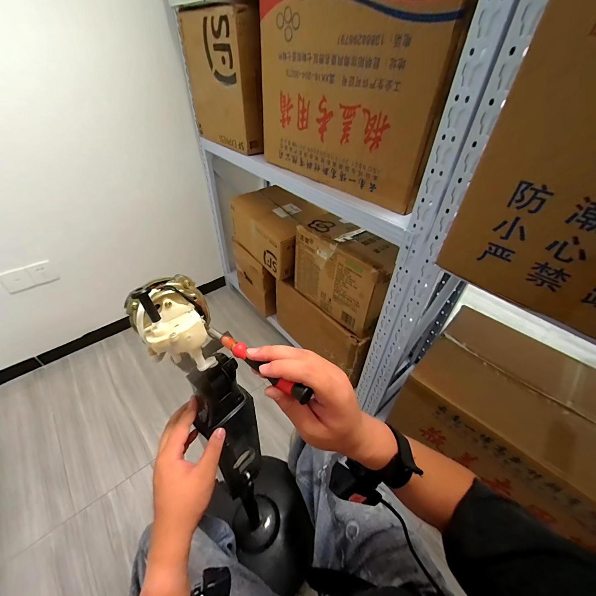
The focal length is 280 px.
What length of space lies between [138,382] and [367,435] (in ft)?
4.431

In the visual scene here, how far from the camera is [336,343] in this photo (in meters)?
1.087

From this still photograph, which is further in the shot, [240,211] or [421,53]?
[240,211]

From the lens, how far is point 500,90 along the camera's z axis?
16.49 inches

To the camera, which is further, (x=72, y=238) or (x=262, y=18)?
(x=72, y=238)

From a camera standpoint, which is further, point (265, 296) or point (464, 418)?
point (265, 296)

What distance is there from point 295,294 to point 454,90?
0.855 metres

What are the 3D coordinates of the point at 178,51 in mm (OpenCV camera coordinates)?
(-484, -1000, 1131)

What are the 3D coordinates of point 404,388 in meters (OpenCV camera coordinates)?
(0.295, 0.249, 0.769)

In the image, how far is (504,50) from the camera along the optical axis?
403 mm

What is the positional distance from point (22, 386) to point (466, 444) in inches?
71.80

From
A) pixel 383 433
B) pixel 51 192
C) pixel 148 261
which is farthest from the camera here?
pixel 148 261

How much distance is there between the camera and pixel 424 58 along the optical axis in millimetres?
534

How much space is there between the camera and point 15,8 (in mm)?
1191

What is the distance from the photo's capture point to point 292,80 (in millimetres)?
762

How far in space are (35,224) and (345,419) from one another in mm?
1814

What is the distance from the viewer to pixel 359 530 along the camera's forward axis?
509 millimetres

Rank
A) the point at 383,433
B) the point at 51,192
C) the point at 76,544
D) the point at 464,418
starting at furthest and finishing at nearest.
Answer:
1. the point at 51,192
2. the point at 76,544
3. the point at 464,418
4. the point at 383,433

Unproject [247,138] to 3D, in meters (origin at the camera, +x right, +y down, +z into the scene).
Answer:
(-0.184, -0.578, 1.008)

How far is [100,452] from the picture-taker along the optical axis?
1119 millimetres

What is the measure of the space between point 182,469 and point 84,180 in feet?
5.547

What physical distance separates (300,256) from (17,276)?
1.147 meters

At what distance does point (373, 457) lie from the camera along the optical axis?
294mm
